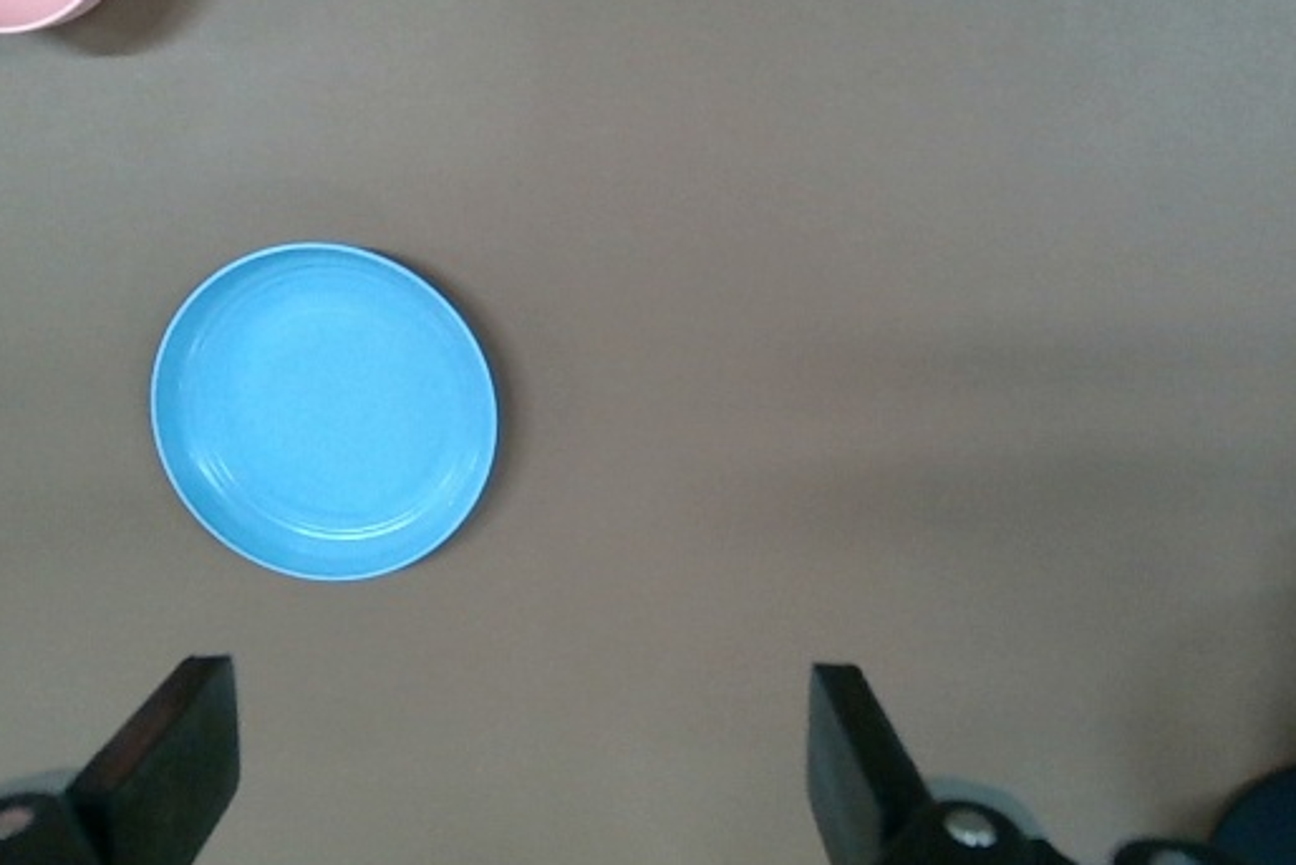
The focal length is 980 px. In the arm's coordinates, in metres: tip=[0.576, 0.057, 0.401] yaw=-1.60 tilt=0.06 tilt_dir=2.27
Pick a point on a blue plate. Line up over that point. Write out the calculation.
Blue plate: pixel (324, 389)
Spot straight below the gripper: (601, 327)
Offset right in the image ≈ -0.163 m
Offset up in the image ≈ -0.036 m
Image right, in the arm's axes = (cos(yaw), sin(yaw)) = (cos(-1.60), sin(-1.60)) = (-0.029, -1.000)
Image up, in the arm's axes = (-sin(yaw), cos(yaw)) = (1.000, -0.029)
Move = offset right × image right + offset up × image up = -0.163 × (-0.029, -1.000) + (-0.036) × (1.000, -0.029) = (-0.031, 0.164) m
New position = tip + move = (0.576, 0.057) + (-0.031, 0.164) = (0.545, 0.221) m
Length of the move = √((-0.031)² + 0.164²) = 0.167 m
Lined up before moving (within 0.02 m)? 0.167 ≥ 0.02, so no
